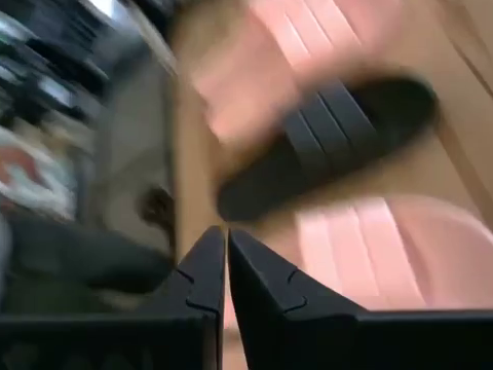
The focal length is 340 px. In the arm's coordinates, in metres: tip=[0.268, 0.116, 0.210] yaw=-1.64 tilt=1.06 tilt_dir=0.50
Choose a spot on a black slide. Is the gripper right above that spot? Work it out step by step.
Black slide: pixel (336, 134)
Going straight down, the gripper lands at: (415, 303)
Gap right in the picture ≈ -0.031 m
Gap up in the picture ≈ 0.169 m
Picture right, in the arm's axes = (cos(yaw), sin(yaw)) = (cos(-1.64), sin(-1.64)) = (-0.069, -0.998)
Picture up, in the arm's axes = (-sin(yaw), cos(yaw)) = (0.998, -0.069)
Move = gap right * picture right + gap up * picture up = -0.031 * (-0.069, -0.998) + 0.169 * (0.998, -0.069) = (0.171, 0.019) m
New position = tip + move = (0.268, 0.116) + (0.171, 0.019) = (0.439, 0.135) m
Length of the move = sqrt(0.171^2 + 0.019^2) = 0.172 m
Lined up (within 0.02 m)? 0.172 >= 0.02, so no
